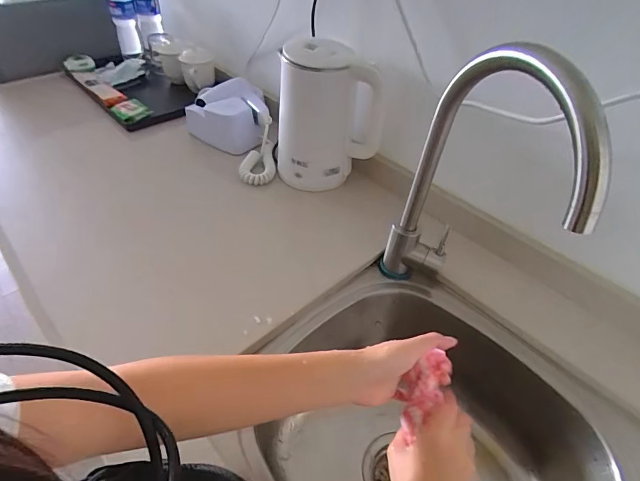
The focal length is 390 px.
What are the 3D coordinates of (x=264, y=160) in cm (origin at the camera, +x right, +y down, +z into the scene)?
(-10.7, -15.5, 76.4)

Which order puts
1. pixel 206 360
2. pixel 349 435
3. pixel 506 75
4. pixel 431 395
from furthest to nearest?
pixel 349 435
pixel 506 75
pixel 431 395
pixel 206 360

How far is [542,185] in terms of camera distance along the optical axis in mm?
588

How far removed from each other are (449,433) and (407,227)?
0.270m

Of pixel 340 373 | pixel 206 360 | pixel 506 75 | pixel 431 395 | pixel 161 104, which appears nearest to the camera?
pixel 206 360

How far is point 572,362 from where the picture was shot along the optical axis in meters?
0.525

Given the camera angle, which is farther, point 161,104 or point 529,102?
point 161,104

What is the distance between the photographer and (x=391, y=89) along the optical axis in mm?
603

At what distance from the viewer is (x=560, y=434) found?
19.81 inches

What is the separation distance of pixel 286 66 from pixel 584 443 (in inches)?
24.84

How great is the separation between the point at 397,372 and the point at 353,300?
217mm

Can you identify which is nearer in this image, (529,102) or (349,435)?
(529,102)

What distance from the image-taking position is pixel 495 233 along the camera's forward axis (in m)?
0.611

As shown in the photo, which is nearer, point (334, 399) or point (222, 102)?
point (334, 399)

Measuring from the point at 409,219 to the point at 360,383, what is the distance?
261 mm

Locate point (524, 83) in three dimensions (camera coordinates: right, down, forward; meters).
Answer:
(0.243, -0.186, 0.469)

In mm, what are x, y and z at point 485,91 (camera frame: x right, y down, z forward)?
(204, -183, 485)

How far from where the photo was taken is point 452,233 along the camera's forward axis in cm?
62.4

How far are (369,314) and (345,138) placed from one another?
31.6 centimetres

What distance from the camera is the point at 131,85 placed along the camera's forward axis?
947 millimetres

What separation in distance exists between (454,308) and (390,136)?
31.3 cm

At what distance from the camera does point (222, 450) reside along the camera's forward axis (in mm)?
426

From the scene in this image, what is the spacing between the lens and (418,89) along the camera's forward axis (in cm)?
60.9
